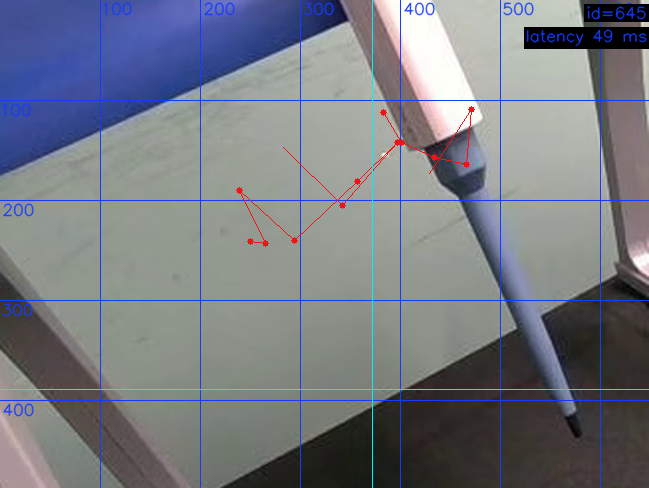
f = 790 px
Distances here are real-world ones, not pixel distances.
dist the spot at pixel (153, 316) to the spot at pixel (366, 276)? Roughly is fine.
I get 8 inches.
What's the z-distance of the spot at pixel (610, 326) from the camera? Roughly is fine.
16 inches, roughly.
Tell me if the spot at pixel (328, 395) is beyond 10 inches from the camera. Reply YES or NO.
YES
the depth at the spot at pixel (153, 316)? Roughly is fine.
That's 28 inches.
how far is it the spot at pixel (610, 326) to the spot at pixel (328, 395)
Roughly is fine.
16 inches
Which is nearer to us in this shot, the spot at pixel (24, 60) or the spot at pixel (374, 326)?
the spot at pixel (24, 60)
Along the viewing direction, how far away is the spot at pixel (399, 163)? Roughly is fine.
About 28 inches from the camera.
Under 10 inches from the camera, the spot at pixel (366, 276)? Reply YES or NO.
NO
